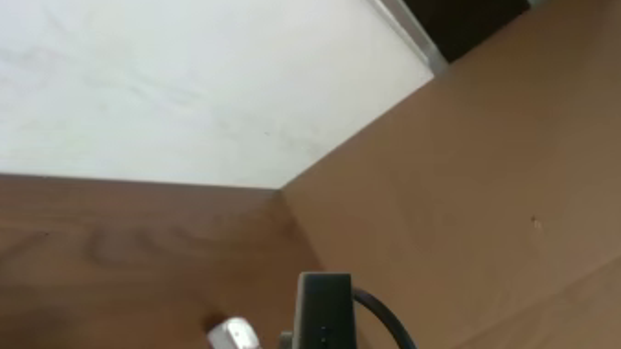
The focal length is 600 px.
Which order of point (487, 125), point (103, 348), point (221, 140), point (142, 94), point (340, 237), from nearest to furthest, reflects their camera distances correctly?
point (103, 348) → point (142, 94) → point (221, 140) → point (487, 125) → point (340, 237)

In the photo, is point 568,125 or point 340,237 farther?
point 340,237

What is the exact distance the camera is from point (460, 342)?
3.213 ft

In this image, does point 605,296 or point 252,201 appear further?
point 252,201

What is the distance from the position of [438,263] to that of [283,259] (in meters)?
0.263

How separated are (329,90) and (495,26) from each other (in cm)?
35.6

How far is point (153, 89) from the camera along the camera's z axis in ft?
1.946

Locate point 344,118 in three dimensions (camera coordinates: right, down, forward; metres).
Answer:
(0.057, -0.091, 0.995)

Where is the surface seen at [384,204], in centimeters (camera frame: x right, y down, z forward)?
(13.3, 5.4, 105.5)

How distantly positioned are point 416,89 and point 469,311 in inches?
15.44

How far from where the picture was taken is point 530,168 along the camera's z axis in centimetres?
95.7

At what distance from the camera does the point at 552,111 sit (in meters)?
0.949

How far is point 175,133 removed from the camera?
700 millimetres

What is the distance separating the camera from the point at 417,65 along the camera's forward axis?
3.113 feet

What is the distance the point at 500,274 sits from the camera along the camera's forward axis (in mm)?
964

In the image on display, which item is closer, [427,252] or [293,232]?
[427,252]

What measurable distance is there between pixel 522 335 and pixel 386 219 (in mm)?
298

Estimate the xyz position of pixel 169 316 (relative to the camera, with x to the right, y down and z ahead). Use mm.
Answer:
(-154, 157, 654)

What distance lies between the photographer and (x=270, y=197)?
1.095 metres

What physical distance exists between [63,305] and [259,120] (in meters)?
0.365

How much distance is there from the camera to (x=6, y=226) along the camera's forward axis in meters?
0.541

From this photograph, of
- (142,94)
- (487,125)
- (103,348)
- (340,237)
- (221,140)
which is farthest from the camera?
(340,237)

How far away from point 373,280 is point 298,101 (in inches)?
15.32
